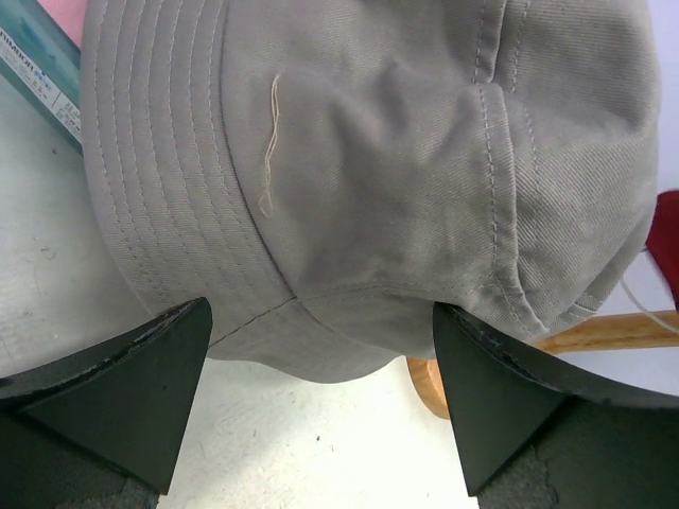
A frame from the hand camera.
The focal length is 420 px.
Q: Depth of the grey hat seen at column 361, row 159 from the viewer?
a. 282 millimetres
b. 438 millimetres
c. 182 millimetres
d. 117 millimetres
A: d
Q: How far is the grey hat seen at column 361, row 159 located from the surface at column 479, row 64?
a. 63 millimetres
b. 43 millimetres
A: b
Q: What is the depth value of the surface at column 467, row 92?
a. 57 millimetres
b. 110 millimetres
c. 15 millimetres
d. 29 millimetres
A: b
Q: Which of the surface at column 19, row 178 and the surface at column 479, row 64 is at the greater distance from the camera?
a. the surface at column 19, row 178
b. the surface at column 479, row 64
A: a
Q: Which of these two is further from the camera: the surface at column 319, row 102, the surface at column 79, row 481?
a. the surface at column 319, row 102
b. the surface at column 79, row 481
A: a
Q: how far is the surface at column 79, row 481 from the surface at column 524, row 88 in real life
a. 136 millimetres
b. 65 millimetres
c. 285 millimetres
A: a
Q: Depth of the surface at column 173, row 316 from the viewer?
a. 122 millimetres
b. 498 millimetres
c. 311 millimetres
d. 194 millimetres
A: a
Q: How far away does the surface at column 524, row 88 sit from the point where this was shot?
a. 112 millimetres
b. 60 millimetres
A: a
